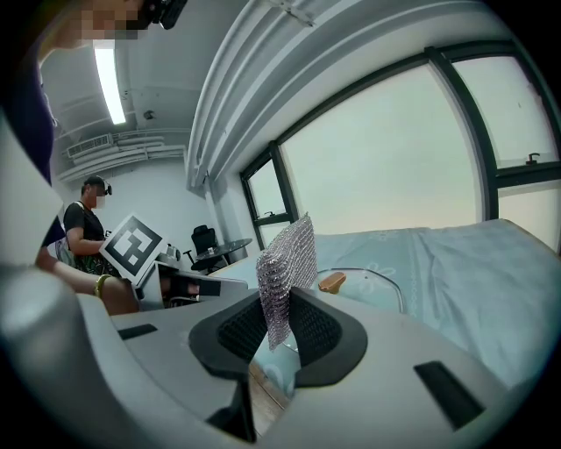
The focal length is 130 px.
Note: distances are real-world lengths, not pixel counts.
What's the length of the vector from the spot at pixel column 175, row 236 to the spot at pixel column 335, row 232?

roughly 274 centimeters

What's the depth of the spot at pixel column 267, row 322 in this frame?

roughly 9 centimeters

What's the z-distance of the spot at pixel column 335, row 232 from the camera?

roughly 121 centimeters

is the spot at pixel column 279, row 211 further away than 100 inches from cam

no

